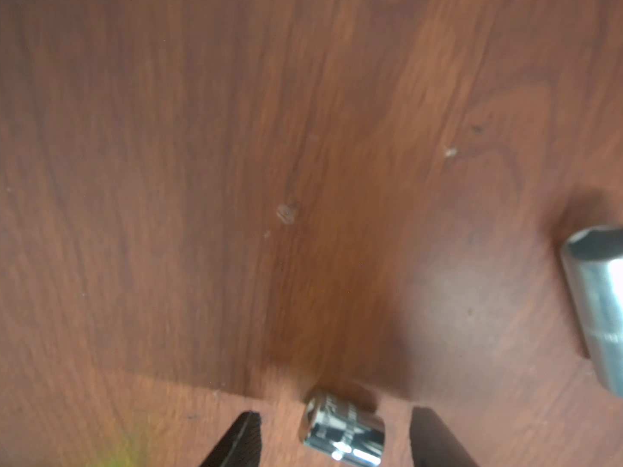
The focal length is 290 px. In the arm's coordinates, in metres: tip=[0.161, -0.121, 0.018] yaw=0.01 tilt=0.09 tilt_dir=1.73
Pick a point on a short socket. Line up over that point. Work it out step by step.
Short socket: pixel (344, 432)
Going straight down, the gripper lands at: (340, 413)
Offset right in the picture ≈ 0.001 m
Offset up in the picture ≈ -0.005 m
Picture right, in the arm's axes = (cos(yaw), sin(yaw)) = (cos(0.01), sin(0.01)) = (1.000, 0.010)
Picture up, in the arm's axes = (-sin(yaw), cos(yaw)) = (-0.010, 1.000)
Move = offset right · picture right + offset up · picture up = 0.001 · (1.000, 0.010) + (-0.005) · (-0.010, 1.000) = (0.001, -0.005) m
Goal = tip + move = (0.161, -0.121) + (0.001, -0.005) = (0.162, -0.126) m
Distance to move = √(0.001² + (-0.005)²) = 0.005 m
Lined up before moving (within 0.02 m)? 0.005 < 0.02, so yes
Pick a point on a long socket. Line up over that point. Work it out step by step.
Long socket: pixel (615, 311)
Going straight down, the gripper lands at: (340, 413)
Offset right in the picture ≈ 0.070 m
Offset up in the picture ≈ 0.041 m
Picture right, in the arm's axes = (cos(yaw), sin(yaw)) = (cos(0.01), sin(0.01)) = (1.000, 0.010)
Picture up, in the arm's axes = (-sin(yaw), cos(yaw)) = (-0.010, 1.000)
Move = offset right · picture right + offset up · picture up = 0.070 · (1.000, 0.010) + 0.041 · (-0.010, 1.000) = (0.070, 0.042) m
Goal = tip + move = (0.161, -0.121) + (0.070, 0.042) = (0.231, -0.079) m
Distance to move = √(0.070² + 0.042²) = 0.082 m
Lined up before moving (within 0.02 m)? 0.082 ≥ 0.02, so no
